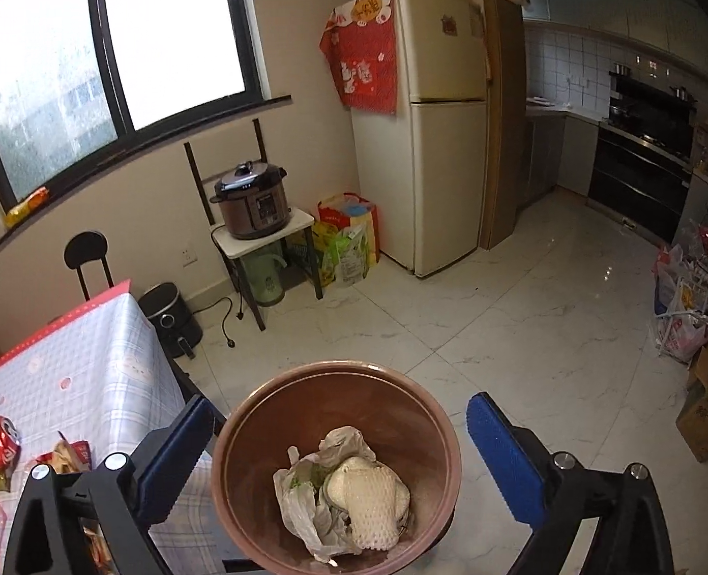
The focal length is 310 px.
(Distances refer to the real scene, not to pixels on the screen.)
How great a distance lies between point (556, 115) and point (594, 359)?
6.139 feet

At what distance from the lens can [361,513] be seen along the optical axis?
0.340 m

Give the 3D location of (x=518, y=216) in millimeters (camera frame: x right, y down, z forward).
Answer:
(1202, -532, 2032)

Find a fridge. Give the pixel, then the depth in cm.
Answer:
[420,120], 106.6 cm

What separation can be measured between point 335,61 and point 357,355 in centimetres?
137.0

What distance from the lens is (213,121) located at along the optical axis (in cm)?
115.8

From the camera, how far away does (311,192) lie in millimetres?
1639

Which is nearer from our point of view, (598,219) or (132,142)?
(132,142)

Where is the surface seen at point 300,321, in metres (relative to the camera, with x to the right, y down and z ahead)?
(-0.247, 0.154, 1.428)

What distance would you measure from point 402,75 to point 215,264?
4.127ft

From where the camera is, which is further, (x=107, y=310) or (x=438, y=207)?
(x=438, y=207)

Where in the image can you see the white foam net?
(370, 502)

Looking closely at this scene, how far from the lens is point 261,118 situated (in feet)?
4.200

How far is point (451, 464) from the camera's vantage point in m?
0.261

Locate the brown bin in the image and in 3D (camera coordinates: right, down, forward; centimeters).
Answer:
(232, 476), at (-13.0, 20.4, 27.6)

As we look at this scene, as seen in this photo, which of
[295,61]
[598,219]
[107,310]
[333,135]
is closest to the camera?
[107,310]

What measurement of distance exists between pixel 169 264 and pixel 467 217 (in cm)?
152.7

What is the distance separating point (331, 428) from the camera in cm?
41.5

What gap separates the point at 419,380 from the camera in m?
1.130

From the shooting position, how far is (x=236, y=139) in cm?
126.3

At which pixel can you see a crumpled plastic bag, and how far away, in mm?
(298, 502), 309 mm

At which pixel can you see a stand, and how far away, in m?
[229,244], 1.188 m
